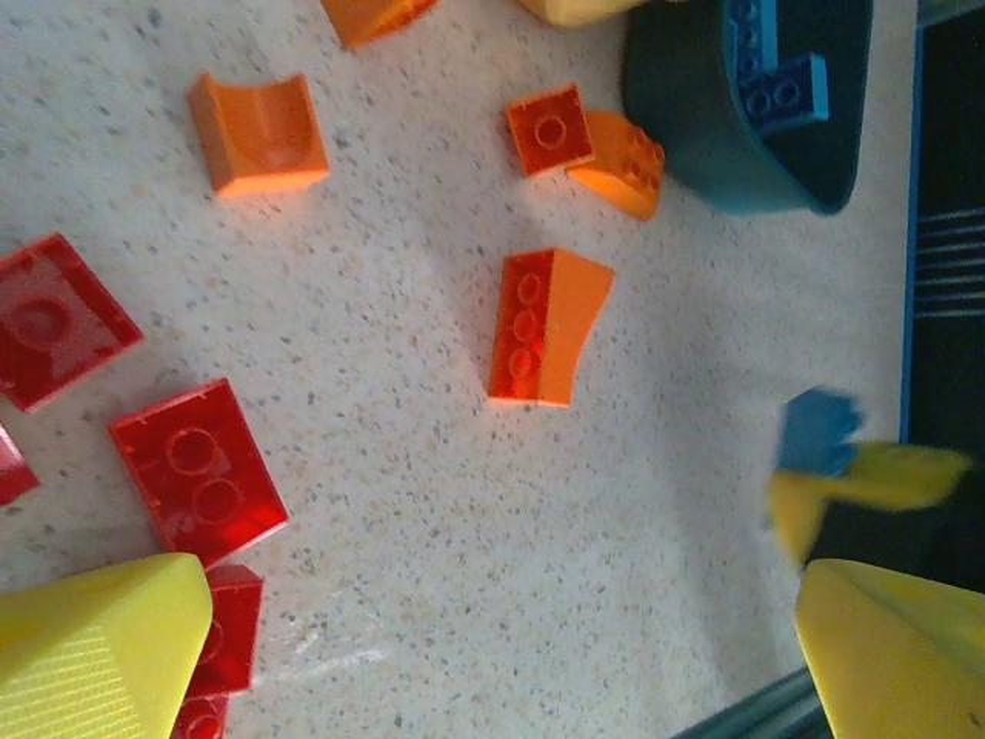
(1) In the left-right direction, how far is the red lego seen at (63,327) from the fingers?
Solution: left: 4.2 inches
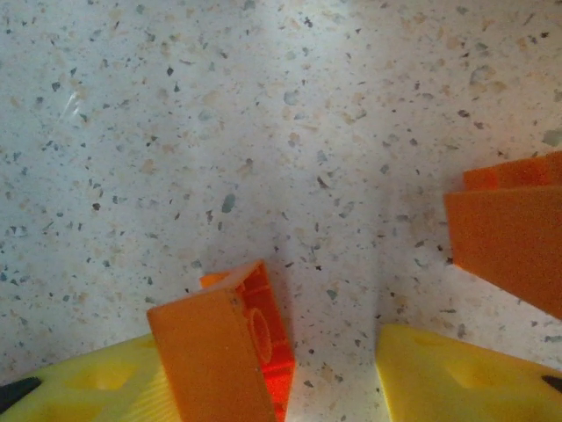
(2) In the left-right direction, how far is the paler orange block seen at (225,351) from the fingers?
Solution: left: 0.5 inches
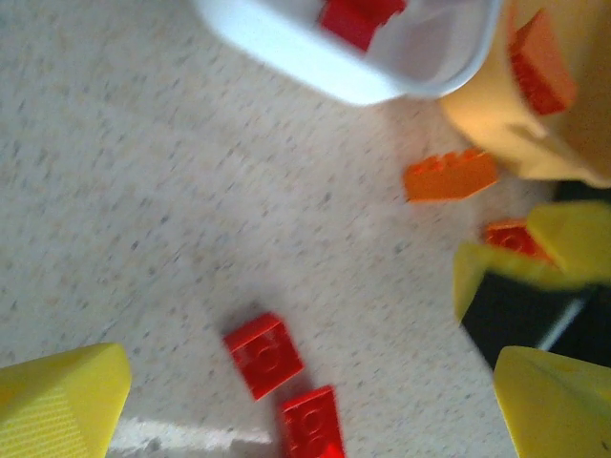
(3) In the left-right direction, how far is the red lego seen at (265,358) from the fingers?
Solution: left: 0.9 inches
